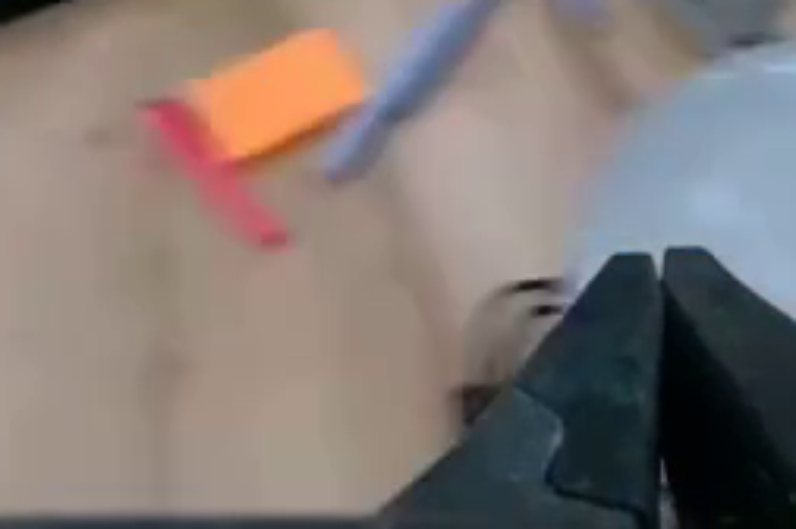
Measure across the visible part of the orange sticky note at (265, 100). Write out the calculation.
Real size ~ 7.6 cm
Opposite edges: (209, 129), (349, 58)
Size in pixels = sqrt((349 - 209)**2 + (129 - 58)**2) = 157 px
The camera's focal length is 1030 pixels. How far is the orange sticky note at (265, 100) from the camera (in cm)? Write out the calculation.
Depth = focal length * real size / size in pixels = 1030 * 7.6 / 157 = 49.9 cm
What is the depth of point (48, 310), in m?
0.435
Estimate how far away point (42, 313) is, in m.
0.435
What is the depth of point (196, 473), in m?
0.364
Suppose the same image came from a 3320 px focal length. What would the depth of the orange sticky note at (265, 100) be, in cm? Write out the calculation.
Depth = focal length * real size / size in pixels = 3320 * 7.6 / 157 = 160.7 cm
